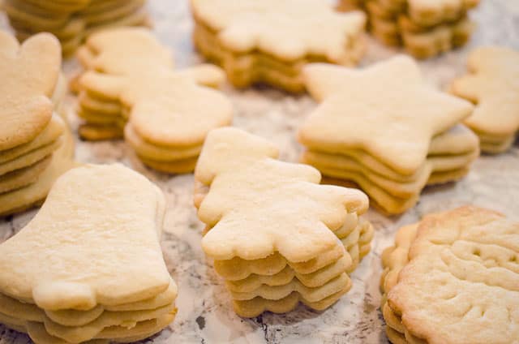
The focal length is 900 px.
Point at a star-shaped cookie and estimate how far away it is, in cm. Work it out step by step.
Position in the image: (379, 111)
Edges: (319, 106), (465, 118)
Span in pixels = √((465 - 319)² + (118 - 106)²) = 146 px
Actual span ≈ 7.2 cm
Distance = focal length × actual span / span in pixels = 900 × 7.2 / 146 = 44.4 cm
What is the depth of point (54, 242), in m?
0.366
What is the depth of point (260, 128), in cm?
49.2
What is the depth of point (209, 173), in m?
0.396
